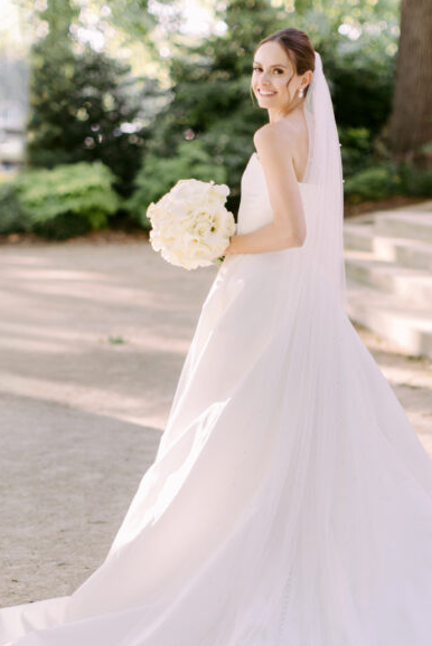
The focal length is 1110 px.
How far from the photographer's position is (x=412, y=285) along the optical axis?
10592 millimetres

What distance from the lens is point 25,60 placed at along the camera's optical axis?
63.9 feet

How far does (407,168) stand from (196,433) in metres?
13.0

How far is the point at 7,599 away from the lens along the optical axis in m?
4.34

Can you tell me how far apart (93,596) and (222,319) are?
1.06m

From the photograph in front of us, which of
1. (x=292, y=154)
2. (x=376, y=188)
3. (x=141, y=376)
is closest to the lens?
(x=292, y=154)

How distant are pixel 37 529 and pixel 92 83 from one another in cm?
1386

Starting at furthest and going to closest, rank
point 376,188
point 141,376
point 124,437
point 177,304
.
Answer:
point 376,188 > point 177,304 > point 141,376 > point 124,437

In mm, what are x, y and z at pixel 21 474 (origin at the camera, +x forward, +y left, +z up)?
(6058, 1060, -829)

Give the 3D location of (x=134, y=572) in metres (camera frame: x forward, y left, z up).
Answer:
(3.78, 0.28, -0.86)

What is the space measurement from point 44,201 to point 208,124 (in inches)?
115

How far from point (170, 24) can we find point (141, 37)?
0.61 m

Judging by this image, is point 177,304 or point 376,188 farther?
point 376,188

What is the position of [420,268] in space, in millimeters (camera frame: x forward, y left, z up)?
(11650, -2154, 572)

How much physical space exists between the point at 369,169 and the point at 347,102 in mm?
2362

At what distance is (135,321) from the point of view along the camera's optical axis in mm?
10858

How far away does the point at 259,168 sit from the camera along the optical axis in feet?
12.8

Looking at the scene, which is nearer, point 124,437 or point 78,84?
point 124,437

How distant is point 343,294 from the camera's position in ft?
13.2

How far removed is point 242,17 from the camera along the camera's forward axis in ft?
58.3

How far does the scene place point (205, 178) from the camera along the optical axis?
1630 centimetres

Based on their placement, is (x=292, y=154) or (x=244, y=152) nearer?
(x=292, y=154)

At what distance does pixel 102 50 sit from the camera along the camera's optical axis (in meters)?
18.4
